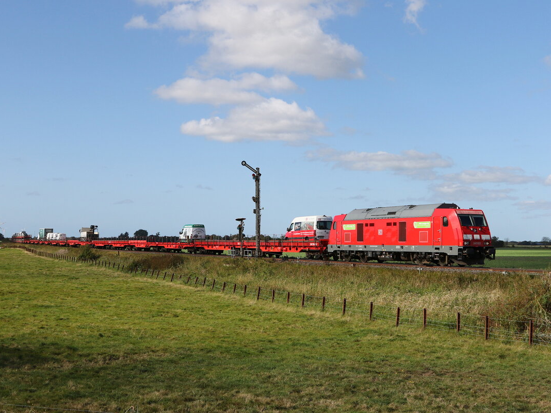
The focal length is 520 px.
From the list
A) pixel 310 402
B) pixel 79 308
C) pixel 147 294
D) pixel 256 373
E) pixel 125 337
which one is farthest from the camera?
pixel 147 294

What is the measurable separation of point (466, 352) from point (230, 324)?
10.3 m

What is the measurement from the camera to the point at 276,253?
210 feet

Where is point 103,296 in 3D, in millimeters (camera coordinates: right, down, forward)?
(-11024, 5759, 33433)

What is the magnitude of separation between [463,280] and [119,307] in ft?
64.7

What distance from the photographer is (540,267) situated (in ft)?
170

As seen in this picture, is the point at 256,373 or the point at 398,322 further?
the point at 398,322

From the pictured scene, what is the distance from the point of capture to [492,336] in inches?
833

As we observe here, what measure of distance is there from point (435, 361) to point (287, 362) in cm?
501

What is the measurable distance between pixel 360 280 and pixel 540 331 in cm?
1420

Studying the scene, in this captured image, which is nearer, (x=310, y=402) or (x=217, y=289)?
(x=310, y=402)

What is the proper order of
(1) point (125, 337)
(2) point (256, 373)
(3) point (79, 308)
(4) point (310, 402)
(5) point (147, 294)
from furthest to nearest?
1. (5) point (147, 294)
2. (3) point (79, 308)
3. (1) point (125, 337)
4. (2) point (256, 373)
5. (4) point (310, 402)

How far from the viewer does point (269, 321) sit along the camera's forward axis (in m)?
24.7

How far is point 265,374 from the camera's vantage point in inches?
615

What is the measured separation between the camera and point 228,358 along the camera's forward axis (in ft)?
58.6

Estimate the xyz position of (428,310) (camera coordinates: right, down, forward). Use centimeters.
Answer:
(726, 491, 2498)

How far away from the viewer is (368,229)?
46.5 m

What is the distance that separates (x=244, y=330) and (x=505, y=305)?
11.2 metres

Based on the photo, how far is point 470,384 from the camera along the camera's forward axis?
14849 millimetres

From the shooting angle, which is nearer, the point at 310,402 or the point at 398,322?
the point at 310,402

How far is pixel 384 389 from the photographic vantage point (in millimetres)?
14225

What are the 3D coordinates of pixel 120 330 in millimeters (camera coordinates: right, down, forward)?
(-6555, 5262, 22073)

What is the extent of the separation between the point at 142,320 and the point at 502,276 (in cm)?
1974
